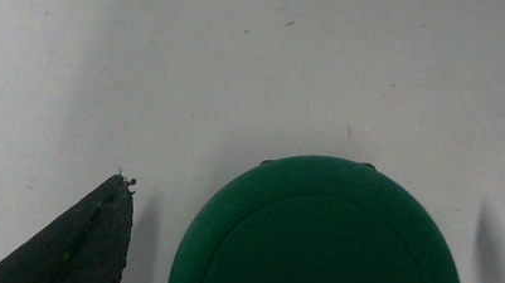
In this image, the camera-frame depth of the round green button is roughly 7.7 centimetres.
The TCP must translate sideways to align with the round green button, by 0.5 centimetres left.
